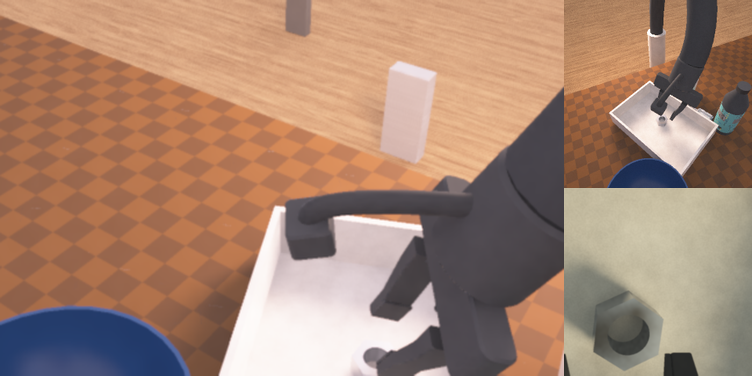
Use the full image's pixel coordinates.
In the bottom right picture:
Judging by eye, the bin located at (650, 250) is 15cm from the camera.
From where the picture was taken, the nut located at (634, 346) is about 15cm away.
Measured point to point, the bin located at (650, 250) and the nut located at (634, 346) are 5cm apart.
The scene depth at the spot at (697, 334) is 17cm.
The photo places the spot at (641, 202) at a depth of 15cm.
